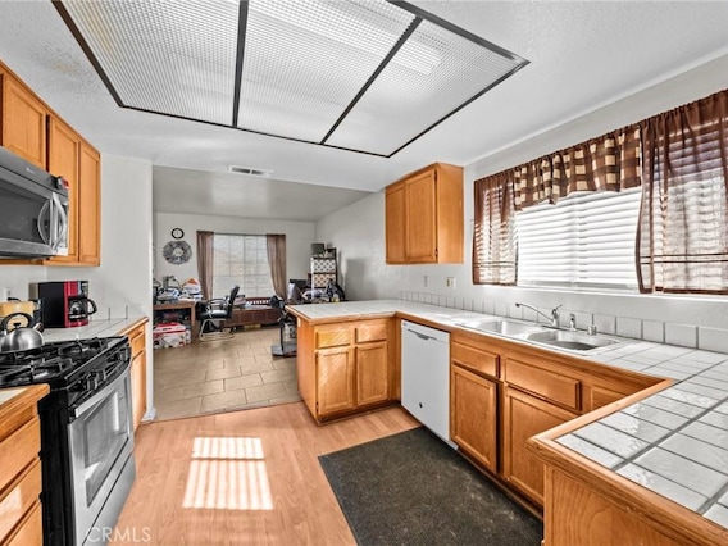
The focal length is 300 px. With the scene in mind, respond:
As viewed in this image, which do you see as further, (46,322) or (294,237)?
(294,237)

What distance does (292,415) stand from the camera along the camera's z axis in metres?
2.67

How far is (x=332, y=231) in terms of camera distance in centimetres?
625

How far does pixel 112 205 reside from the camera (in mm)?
2571

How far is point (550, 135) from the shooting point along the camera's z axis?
2.09 metres

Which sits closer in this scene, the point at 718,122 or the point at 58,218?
the point at 718,122

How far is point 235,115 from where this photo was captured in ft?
6.29

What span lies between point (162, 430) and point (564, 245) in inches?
131

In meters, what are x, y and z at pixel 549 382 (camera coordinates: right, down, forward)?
(0.90, 0.54, 1.47)

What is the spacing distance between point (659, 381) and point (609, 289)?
883 millimetres

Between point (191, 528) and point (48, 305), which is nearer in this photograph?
point (191, 528)

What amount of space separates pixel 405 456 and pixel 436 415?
1.18ft

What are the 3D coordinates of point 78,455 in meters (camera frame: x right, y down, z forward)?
(-1.18, 0.75, 1.28)

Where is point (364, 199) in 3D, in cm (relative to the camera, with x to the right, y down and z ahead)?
(1, -115, 476)

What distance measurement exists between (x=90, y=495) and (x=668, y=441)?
2095mm

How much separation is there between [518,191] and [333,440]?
2.34m

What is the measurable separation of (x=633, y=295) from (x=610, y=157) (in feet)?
2.64

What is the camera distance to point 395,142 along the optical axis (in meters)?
2.33

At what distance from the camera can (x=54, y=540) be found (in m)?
1.19

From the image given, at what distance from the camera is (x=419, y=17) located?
116 cm

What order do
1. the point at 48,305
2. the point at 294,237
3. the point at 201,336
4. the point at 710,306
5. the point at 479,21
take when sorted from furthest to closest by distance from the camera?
the point at 294,237 → the point at 201,336 → the point at 48,305 → the point at 710,306 → the point at 479,21

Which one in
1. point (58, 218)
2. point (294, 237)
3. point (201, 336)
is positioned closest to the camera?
point (58, 218)

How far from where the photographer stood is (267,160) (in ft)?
8.97
